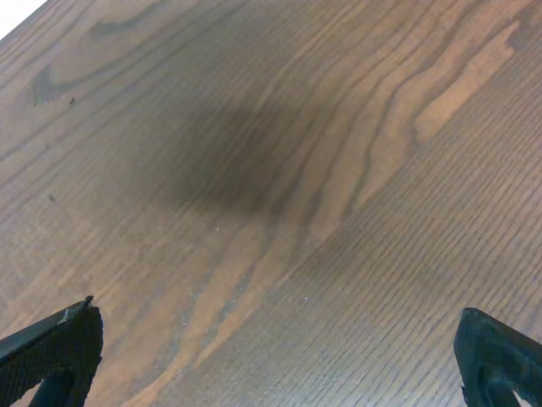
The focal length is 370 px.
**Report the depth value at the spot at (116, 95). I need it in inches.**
12.2 inches

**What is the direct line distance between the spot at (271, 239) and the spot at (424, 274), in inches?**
4.1 inches

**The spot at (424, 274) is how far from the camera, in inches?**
9.4 inches

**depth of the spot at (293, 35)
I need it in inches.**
11.8 inches

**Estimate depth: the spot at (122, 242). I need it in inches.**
10.9 inches

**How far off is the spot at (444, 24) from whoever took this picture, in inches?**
11.1 inches

